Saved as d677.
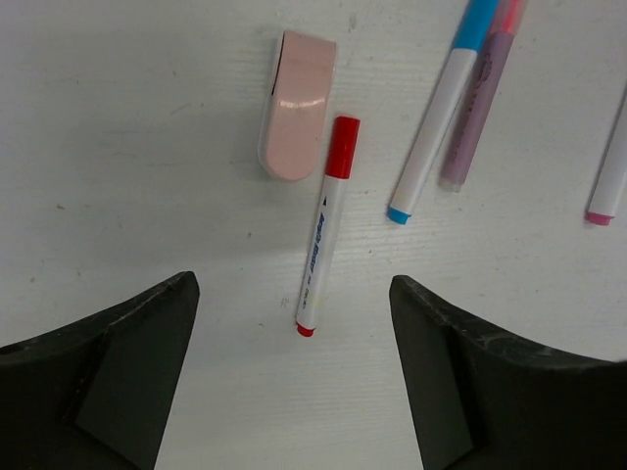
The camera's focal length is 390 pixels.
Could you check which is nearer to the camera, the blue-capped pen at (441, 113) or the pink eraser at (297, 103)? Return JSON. {"answer": "pink eraser"}
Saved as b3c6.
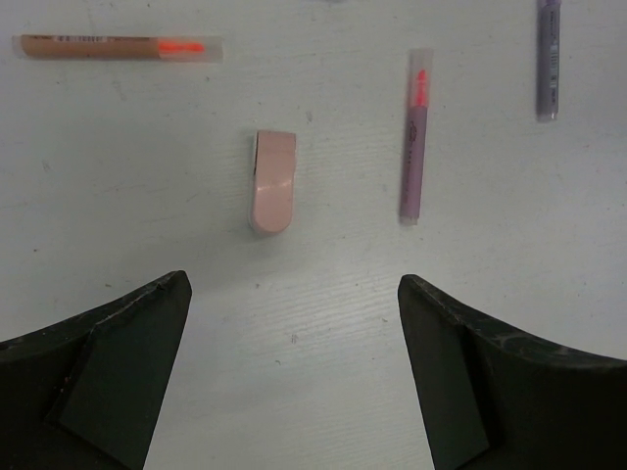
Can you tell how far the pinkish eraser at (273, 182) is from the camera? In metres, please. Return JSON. {"answer_m": 0.221}
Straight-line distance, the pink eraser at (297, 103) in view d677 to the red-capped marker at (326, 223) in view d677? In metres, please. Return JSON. {"answer_m": 0.069}
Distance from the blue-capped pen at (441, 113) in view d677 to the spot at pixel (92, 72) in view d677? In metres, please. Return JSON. {"answer_m": 0.170}
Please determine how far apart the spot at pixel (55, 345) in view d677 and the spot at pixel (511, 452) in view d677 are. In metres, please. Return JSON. {"answer_m": 0.089}
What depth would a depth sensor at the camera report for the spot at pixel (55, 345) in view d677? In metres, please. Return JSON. {"answer_m": 0.077}
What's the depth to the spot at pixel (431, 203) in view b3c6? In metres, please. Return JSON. {"answer_m": 0.276}
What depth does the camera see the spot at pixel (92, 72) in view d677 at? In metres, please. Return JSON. {"answer_m": 0.176}
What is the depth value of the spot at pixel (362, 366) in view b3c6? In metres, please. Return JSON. {"answer_m": 0.276}
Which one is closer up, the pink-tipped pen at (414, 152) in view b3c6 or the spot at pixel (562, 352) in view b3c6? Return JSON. {"answer": "spot at pixel (562, 352) in view b3c6"}
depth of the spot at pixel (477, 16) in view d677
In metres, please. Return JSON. {"answer_m": 0.185}
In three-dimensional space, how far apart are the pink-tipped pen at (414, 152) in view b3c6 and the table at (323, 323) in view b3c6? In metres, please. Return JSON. {"answer_m": 0.134}
